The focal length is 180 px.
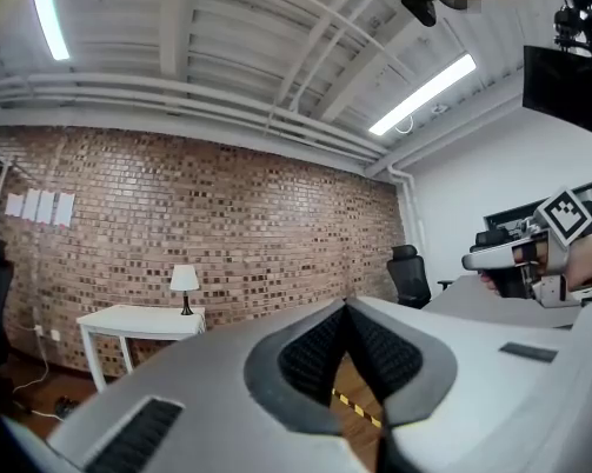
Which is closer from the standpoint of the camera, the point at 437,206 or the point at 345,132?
the point at 345,132

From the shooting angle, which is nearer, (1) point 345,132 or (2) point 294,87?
(2) point 294,87

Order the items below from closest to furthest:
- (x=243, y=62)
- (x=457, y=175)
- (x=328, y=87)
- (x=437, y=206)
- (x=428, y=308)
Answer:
(x=428, y=308) < (x=243, y=62) < (x=328, y=87) < (x=457, y=175) < (x=437, y=206)

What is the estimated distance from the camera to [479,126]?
1.02 meters

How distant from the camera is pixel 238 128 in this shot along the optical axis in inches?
69.41

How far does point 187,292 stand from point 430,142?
3046mm

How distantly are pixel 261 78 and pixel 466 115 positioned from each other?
2285 millimetres

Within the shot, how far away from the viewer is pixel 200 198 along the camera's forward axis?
1.58 metres

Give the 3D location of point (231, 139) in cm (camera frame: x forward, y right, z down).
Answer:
(172.9, -73.4, -100.4)

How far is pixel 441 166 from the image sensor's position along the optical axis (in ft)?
6.38

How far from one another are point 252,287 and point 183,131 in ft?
5.52

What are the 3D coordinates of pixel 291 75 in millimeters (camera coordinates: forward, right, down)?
(1147, -113, -1329)

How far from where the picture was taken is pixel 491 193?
138.3 cm

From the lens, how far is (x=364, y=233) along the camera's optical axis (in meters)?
2.29

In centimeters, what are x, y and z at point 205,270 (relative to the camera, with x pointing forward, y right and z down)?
(153.7, -79.2, 30.0)

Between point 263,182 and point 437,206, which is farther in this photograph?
point 437,206

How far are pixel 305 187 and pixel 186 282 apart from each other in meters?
1.50

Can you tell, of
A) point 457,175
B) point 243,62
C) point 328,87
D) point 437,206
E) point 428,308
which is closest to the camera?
point 428,308

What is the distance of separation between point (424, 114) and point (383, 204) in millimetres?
1484

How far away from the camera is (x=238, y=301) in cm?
160.4

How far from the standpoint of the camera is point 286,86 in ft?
4.12

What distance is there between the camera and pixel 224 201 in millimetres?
1666

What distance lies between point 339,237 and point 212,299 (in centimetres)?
149.2
